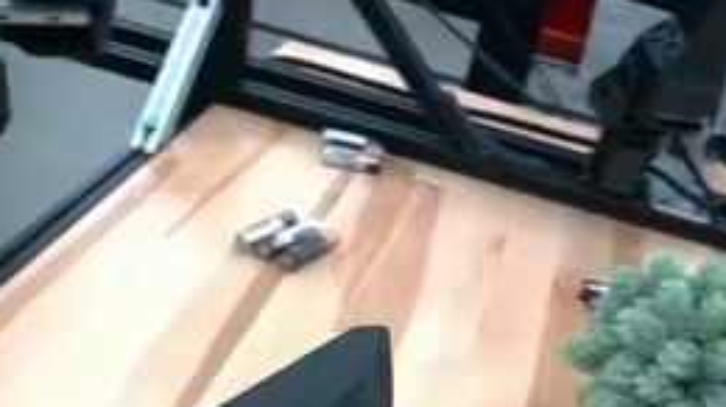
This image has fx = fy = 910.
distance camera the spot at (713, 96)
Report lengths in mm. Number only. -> 707
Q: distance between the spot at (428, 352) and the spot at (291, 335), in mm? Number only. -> 86
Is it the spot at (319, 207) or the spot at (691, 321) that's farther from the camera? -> spot at (319, 207)
